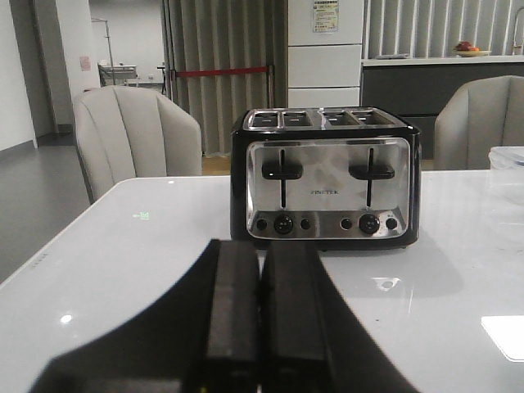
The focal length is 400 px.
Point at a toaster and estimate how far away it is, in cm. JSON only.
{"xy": [328, 176], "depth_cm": 53.5}
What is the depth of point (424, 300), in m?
0.454
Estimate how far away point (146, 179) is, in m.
0.934
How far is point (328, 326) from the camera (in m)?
0.080
